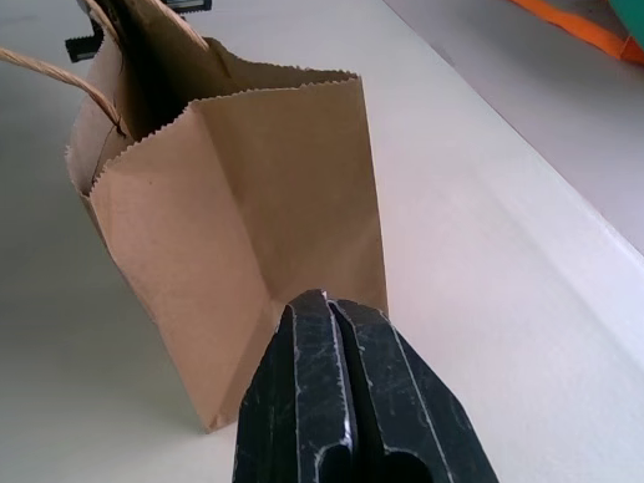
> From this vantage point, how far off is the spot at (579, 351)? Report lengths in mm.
235 millimeters
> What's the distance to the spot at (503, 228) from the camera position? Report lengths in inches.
11 inches
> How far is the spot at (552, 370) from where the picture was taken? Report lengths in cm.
23 centimeters
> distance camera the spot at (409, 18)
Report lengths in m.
0.45 meters
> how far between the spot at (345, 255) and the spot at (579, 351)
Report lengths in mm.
133 millimeters
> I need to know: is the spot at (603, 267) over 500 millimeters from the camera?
Nope
